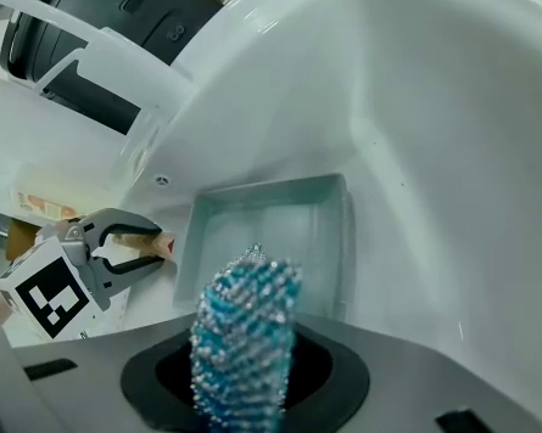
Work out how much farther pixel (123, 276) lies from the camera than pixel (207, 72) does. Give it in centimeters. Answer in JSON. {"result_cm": 3.8}
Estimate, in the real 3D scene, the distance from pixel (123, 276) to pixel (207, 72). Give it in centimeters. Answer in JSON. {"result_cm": 24.6}
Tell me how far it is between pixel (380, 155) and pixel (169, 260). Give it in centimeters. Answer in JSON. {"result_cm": 28.4}
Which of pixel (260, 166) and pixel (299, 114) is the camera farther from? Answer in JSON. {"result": "pixel (260, 166)"}
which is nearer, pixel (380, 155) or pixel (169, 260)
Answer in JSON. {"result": "pixel (380, 155)"}
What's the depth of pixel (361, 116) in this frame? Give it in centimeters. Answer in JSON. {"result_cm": 16.5}
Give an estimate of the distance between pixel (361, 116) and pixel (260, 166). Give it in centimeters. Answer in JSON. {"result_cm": 12.4}
